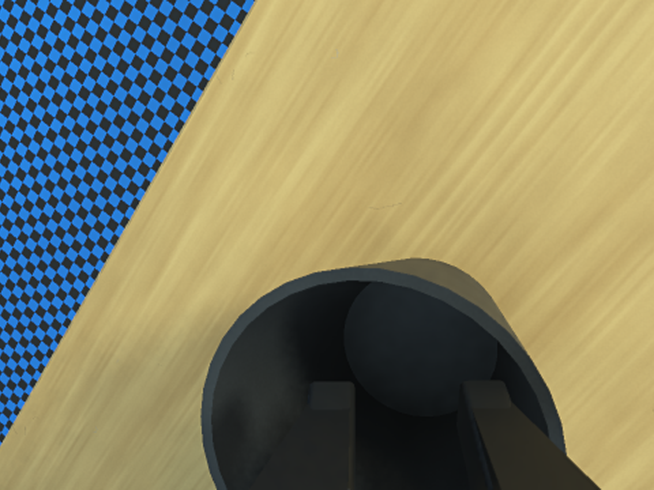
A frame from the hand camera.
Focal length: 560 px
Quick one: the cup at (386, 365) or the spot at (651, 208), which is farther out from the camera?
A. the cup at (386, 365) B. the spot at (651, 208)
A

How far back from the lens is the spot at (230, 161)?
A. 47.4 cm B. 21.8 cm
B

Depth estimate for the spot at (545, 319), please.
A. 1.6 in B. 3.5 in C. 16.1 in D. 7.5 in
D

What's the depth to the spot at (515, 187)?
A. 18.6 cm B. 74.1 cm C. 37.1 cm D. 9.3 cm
A

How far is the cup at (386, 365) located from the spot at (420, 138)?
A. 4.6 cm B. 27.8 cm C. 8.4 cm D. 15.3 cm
C

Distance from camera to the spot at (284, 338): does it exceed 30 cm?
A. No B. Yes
A

